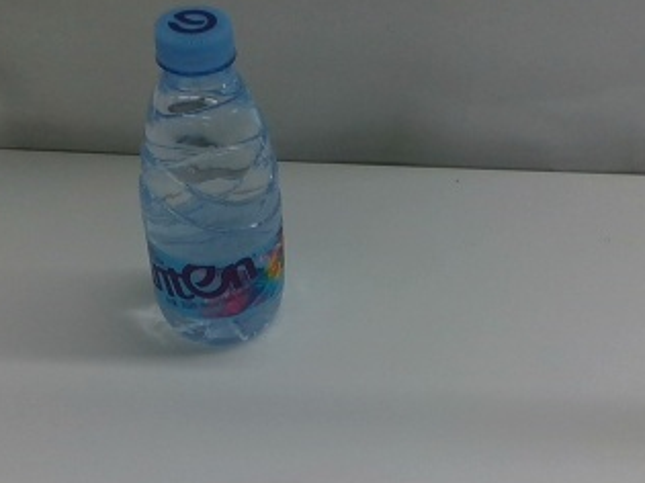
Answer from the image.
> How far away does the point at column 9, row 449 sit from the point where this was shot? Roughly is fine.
41 cm.
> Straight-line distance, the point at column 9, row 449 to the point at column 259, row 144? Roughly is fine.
18 cm
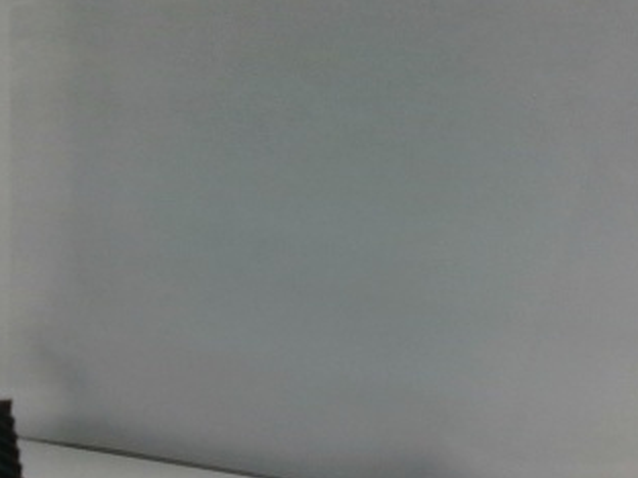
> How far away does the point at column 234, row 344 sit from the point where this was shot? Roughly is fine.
60 cm.
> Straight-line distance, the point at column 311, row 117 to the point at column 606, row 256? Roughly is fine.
19 cm
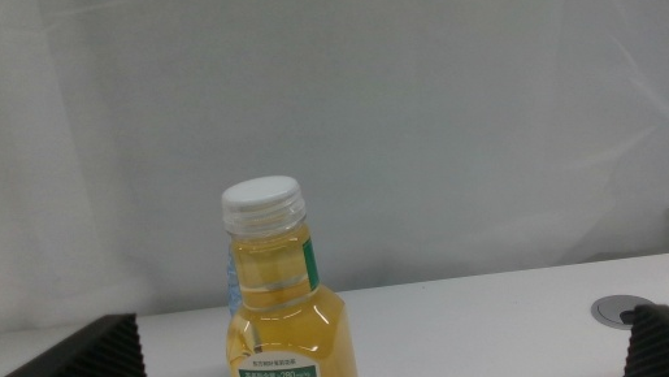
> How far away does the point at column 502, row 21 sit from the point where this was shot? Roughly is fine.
55 cm.
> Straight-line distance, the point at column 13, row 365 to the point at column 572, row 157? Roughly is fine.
59 cm
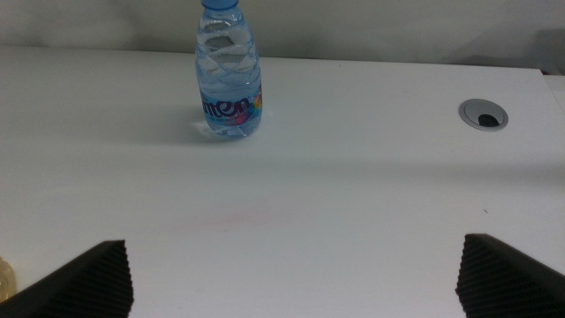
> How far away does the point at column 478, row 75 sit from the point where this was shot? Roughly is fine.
53 cm.
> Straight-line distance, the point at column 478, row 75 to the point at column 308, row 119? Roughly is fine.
25 cm
